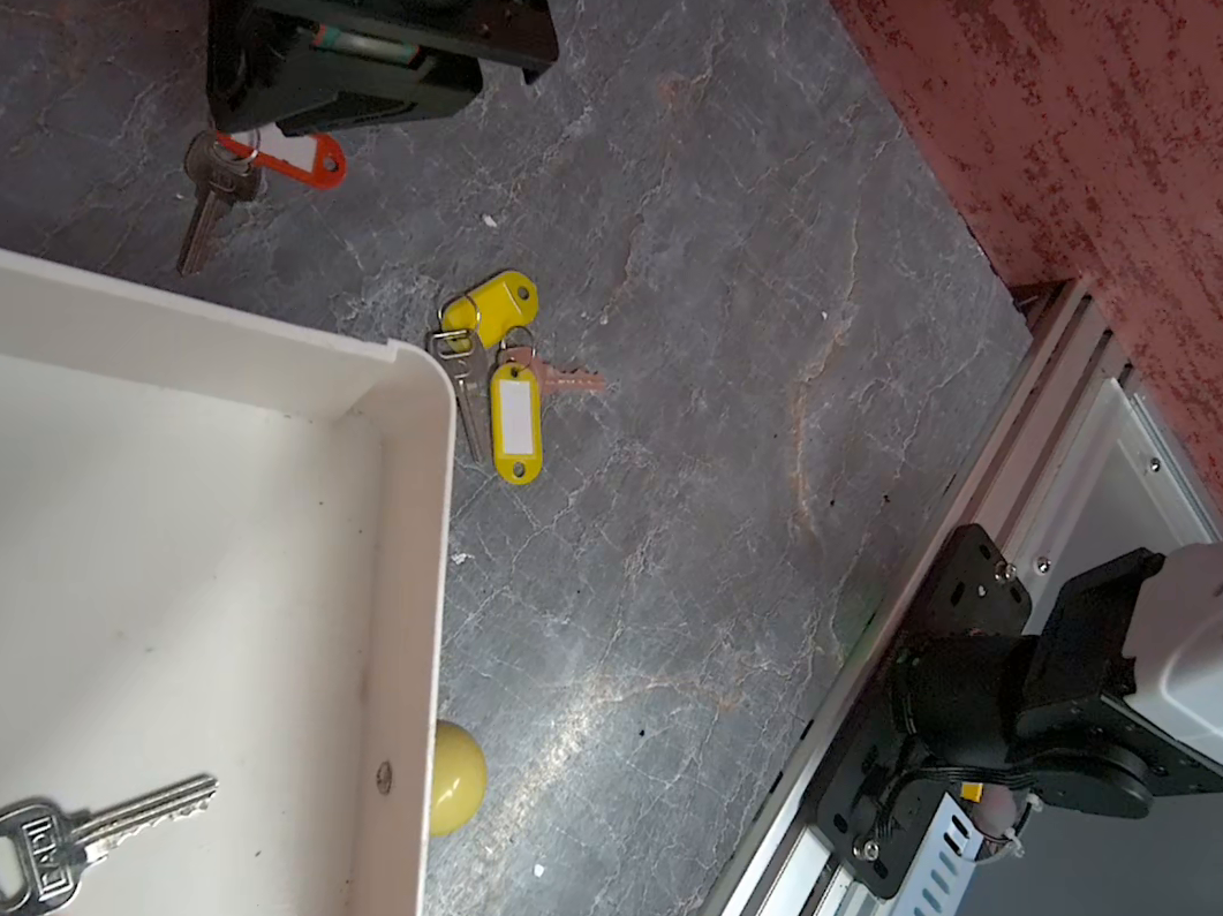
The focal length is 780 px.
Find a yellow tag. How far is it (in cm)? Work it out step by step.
Location: (512, 378)
Edges: (514, 364), (517, 484)
Span in pixels = √((517 - 514)² + (484 - 364)²) = 120 px
Real span ≈ 4.9 cm
Depth = focal length · real span / span in pixels = 780 · 4.9 / 120 = 31.9 cm
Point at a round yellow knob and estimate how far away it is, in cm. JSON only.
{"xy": [459, 762], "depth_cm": 20.5}
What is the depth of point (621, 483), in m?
0.359
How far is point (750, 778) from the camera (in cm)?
37.7
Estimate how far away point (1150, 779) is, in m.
0.301
